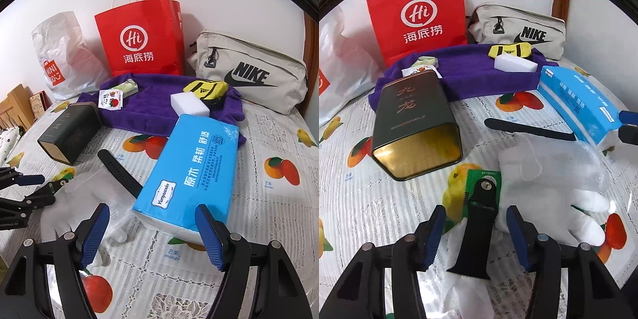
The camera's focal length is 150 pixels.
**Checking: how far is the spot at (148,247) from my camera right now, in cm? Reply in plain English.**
Maybe 15.3 cm.

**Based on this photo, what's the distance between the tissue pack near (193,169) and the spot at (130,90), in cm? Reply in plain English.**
I'd say 31.3 cm.

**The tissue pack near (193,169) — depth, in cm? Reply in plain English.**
14.7 cm or so.

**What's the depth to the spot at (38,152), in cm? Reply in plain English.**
I'd estimate 29.2 cm.

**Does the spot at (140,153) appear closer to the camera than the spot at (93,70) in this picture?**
Yes

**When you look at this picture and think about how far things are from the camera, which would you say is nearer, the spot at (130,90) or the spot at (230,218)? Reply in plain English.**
The spot at (230,218) is closer to the camera.

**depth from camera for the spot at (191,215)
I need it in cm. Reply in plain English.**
Estimated at 12.0 cm.

